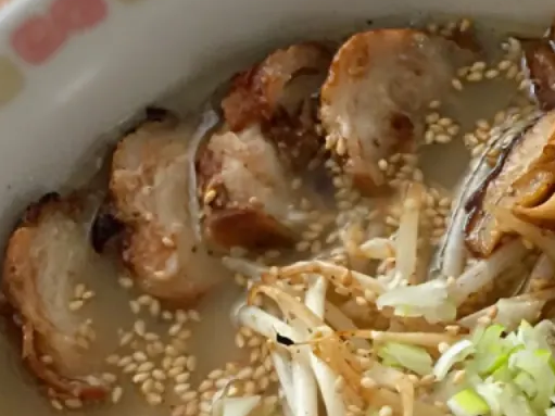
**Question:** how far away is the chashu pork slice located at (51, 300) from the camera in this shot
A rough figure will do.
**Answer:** about 33 cm

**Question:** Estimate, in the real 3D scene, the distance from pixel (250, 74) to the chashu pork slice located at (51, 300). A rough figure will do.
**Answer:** about 6 cm

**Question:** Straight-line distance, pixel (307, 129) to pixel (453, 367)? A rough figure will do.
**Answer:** about 7 cm

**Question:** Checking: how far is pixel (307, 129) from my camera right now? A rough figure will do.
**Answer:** about 35 cm

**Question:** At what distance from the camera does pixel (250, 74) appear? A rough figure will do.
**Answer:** about 34 cm

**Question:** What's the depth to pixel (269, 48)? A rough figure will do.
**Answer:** about 35 cm

